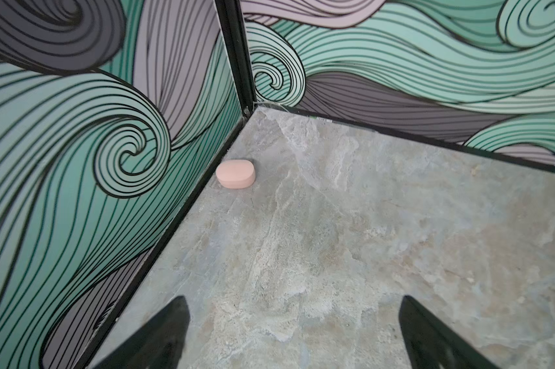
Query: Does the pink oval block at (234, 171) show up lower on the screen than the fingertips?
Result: no
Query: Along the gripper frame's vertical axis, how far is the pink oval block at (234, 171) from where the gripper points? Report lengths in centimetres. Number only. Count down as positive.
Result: 5.6
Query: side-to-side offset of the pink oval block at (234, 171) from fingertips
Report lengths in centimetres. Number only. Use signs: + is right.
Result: -9.2
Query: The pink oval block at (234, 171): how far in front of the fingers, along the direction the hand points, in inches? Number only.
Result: 9.6
